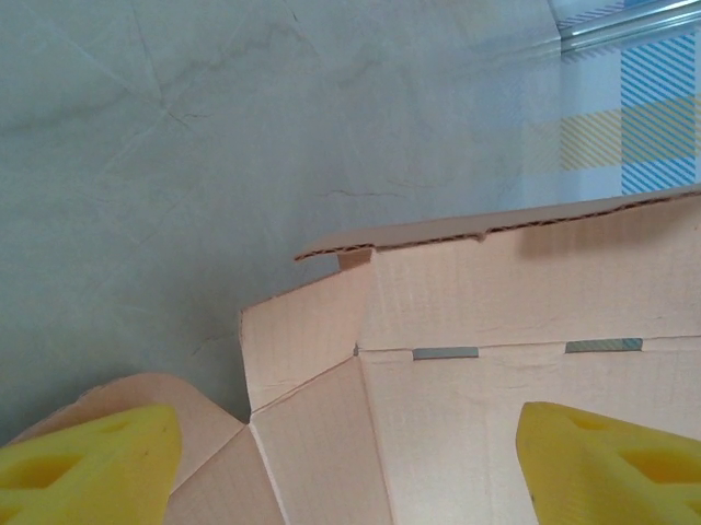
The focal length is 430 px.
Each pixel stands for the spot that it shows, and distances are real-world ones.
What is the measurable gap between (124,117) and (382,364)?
0.331 feet

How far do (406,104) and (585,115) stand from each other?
599 mm

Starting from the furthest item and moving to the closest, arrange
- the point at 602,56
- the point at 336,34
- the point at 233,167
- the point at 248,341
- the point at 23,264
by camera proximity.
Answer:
the point at 602,56
the point at 336,34
the point at 233,167
the point at 248,341
the point at 23,264

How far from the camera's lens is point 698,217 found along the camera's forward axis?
0.10 metres

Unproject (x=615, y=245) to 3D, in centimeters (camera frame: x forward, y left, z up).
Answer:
(10.5, -6.7, 0.5)

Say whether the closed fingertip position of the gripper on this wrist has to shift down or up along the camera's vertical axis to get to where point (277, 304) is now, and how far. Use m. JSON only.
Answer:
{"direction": "up", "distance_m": 0.025}

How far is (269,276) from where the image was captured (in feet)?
0.47

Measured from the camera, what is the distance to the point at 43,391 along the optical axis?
9.0 cm

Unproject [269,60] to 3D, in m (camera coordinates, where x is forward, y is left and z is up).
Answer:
(0.145, 0.025, 0.069)

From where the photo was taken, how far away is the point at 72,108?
0.10 metres

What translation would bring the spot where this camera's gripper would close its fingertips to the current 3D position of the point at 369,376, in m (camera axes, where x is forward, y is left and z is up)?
(0.049, -0.008, -0.002)

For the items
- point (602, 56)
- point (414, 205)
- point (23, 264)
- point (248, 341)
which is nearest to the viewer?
point (23, 264)

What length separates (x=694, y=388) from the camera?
11.8 cm

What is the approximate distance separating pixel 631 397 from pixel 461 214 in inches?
7.28

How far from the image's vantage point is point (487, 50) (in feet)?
1.13

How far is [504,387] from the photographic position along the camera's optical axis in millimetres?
132

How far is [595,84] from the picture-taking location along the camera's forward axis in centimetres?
67.6

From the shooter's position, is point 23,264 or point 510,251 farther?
point 510,251

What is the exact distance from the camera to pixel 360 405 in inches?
5.72

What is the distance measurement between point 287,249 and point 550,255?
0.277 feet

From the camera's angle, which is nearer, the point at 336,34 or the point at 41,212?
the point at 41,212

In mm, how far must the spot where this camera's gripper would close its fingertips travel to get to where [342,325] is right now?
37

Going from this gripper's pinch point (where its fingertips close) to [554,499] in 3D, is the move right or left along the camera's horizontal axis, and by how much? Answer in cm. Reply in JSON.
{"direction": "right", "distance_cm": 3.8}

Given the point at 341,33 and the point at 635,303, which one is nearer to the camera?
the point at 635,303

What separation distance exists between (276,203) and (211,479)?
0.09 meters

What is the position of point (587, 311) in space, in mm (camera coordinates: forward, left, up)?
(115, -66, -13)

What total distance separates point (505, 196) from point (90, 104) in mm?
351
